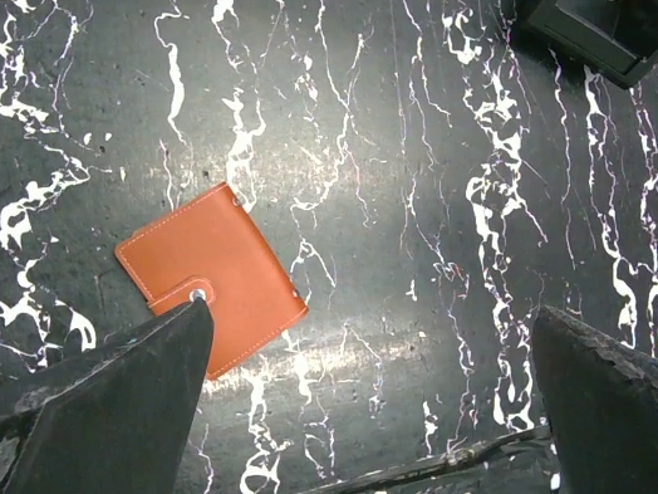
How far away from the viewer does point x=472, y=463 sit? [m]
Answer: Somewhere near 0.433 m.
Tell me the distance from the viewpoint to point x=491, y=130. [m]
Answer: Somewhere near 0.437 m.
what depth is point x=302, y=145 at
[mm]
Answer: Roughly 388 mm from the viewpoint.
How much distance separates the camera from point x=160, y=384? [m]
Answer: 0.118 m.
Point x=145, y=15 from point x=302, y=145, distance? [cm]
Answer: About 12.9 cm.
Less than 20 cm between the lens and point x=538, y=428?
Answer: Nope.
